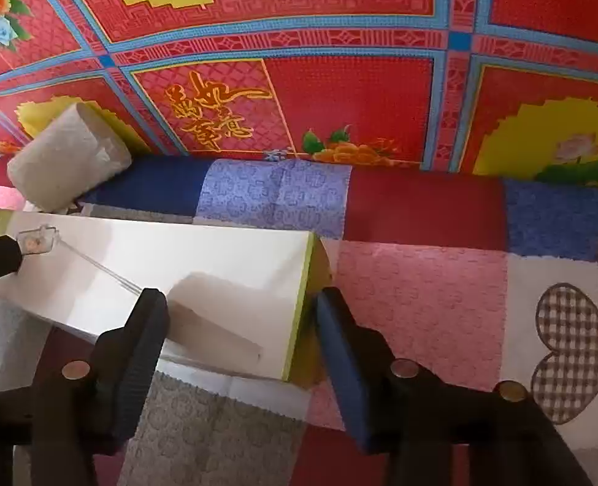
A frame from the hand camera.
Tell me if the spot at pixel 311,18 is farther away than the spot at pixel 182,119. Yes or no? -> no
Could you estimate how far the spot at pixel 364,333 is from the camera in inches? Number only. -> 3.9
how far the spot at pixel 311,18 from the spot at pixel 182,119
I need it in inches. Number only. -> 3.7
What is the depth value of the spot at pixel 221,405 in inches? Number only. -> 5.7
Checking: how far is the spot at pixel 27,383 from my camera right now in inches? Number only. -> 6.4
